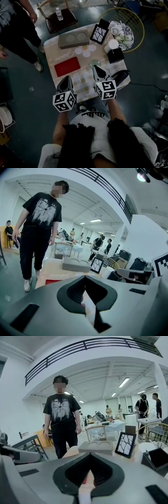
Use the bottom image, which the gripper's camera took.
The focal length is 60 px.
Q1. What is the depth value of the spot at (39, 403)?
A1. 281.5 cm.

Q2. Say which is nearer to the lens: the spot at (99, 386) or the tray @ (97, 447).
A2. The tray @ (97, 447).

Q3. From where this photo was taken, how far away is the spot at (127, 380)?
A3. 209.9 cm.

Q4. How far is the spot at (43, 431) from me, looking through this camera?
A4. 261.5 cm.

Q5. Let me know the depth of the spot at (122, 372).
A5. 189.2 cm.

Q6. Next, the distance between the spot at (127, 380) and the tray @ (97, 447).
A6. 337.1 cm.

